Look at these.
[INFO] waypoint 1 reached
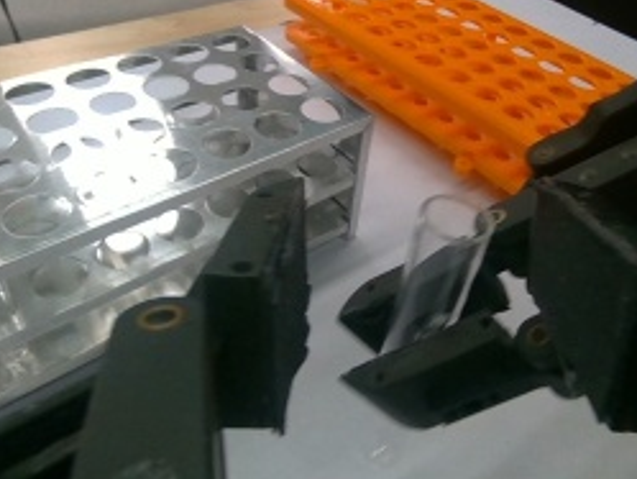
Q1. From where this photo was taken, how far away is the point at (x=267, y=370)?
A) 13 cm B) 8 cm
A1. B) 8 cm

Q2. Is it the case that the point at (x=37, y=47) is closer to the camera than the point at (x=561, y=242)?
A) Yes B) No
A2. B) No

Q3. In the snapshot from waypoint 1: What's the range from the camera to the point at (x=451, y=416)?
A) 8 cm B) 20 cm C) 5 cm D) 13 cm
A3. D) 13 cm

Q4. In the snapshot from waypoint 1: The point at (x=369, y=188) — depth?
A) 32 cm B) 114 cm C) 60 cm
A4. A) 32 cm

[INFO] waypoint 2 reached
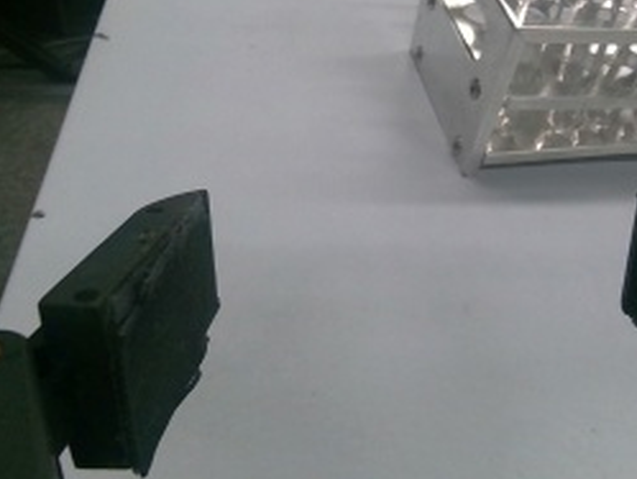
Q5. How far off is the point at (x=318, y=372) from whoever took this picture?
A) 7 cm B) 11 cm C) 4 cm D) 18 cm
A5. D) 18 cm

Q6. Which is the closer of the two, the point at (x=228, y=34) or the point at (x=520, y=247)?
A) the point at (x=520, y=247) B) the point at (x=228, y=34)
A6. A) the point at (x=520, y=247)

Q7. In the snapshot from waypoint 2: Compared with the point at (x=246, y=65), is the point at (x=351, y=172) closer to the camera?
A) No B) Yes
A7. B) Yes

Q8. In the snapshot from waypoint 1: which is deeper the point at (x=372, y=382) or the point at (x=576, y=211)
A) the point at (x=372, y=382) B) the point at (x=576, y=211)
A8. A) the point at (x=372, y=382)

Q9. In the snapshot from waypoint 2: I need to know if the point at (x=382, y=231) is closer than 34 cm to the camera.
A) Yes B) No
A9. A) Yes

